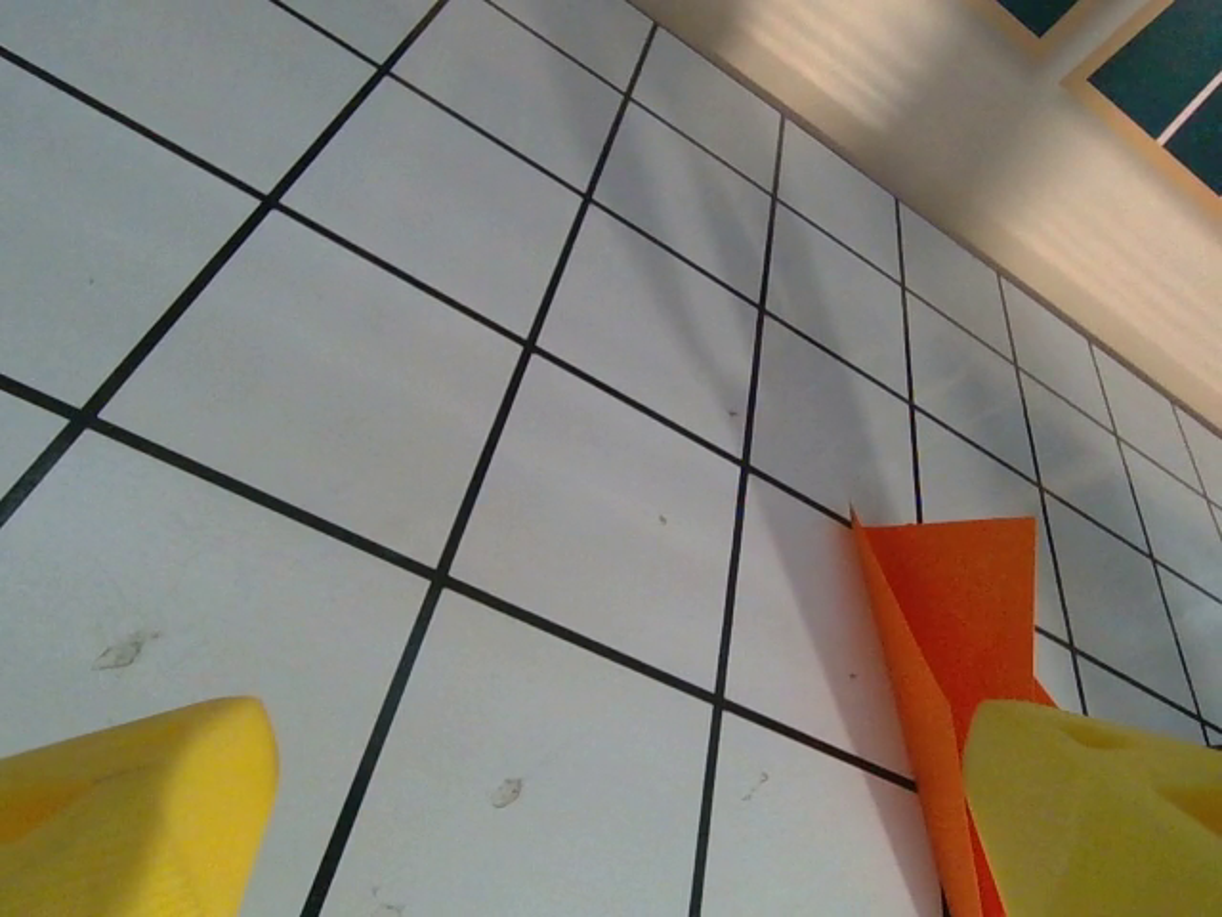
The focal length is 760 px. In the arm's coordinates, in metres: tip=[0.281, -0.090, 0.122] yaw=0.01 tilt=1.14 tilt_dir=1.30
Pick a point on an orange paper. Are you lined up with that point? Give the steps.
Orange paper: pixel (948, 583)
Where the gripper would land, going straight down: (363, 845)
Error right in the image ≈ 0.199 m
Error up in the image ≈ 0.101 m
Image right, in the arm's axes = (cos(yaw), sin(yaw)) = (cos(0.01), sin(0.01)) = (1.000, 0.010)
Image up, in the arm's axes = (-sin(yaw), cos(yaw)) = (-0.010, 1.000)
Move = error right · image right + error up · image up = 0.199 · (1.000, 0.010) + 0.101 · (-0.010, 1.000) = (0.198, 0.103) m
Goal = tip + move = (0.281, -0.090) + (0.198, 0.103) = (0.479, 0.013) m
Length of the move = √(0.198² + 0.103²) = 0.223 m
Lined up (within 0.02 m)? 0.223 ≥ 0.02, so no
